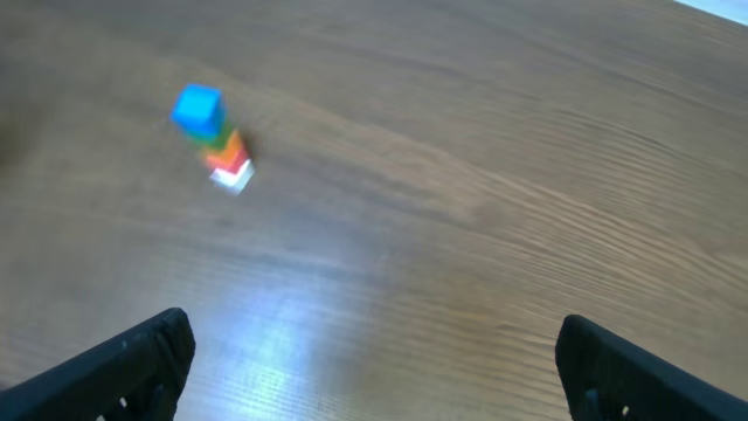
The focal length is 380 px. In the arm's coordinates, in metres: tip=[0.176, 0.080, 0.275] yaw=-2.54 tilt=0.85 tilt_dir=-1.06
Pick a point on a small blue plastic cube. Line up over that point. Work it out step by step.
Small blue plastic cube: pixel (199, 115)
Going straight down, the gripper lands at: (342, 347)
Gap right in the picture ≈ -0.118 m
Gap up in the picture ≈ 0.160 m
Picture right, in the arm's axes = (cos(yaw), sin(yaw)) = (cos(-2.54), sin(-2.54)) = (-0.824, -0.566)
Picture up, in the arm's axes = (-sin(yaw), cos(yaw)) = (0.566, -0.824)
Move = gap right × picture right + gap up × picture up = -0.118 × (-0.824, -0.566) + 0.160 × (0.566, -0.824) = (0.188, -0.065) m
New position = tip + move = (0.176, 0.080) + (0.188, -0.065) = (0.364, 0.015) m
Distance to move = √(0.188² + (-0.065)²) = 0.199 m
Lined up to begin with (within 0.02 m)? 0.199 ≥ 0.02, so no
